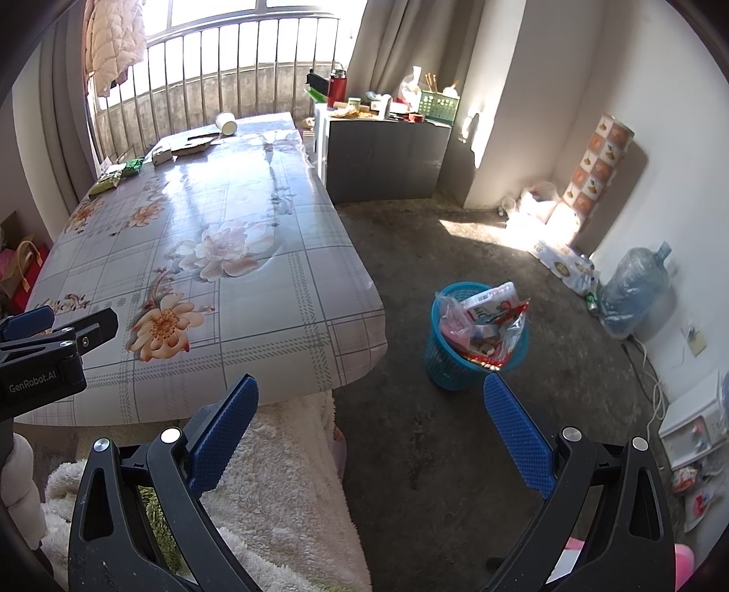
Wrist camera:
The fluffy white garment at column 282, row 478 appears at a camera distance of 0.188 metres.
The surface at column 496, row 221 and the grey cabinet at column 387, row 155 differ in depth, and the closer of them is the grey cabinet at column 387, row 155.
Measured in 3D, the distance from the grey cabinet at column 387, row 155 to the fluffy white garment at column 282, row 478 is 1.191 metres.
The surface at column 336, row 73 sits 0.930 metres from the camera.
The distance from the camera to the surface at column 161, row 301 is 0.242 metres.
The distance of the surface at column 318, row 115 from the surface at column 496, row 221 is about 1.026 metres.
